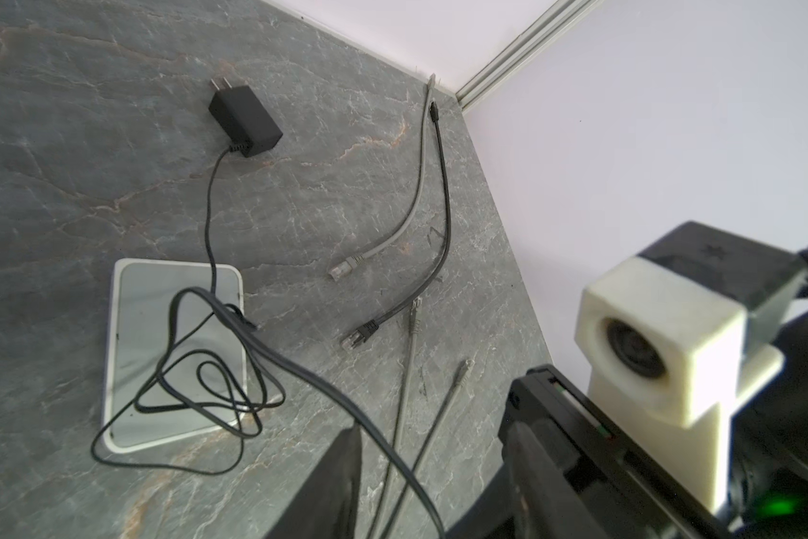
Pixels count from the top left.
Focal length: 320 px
Which gripper side, right or left, should face the white flat switch for a sideways push, as the camera sees it? left
Turn the image upside down: which of the white flat switch or the black adapter would now appear lower? the black adapter
If the image were cropped to keep only x < width / 2, would the white flat switch be cut out? no
With x growing to the right, is centre_x minus the black adapter's x less than zero? no
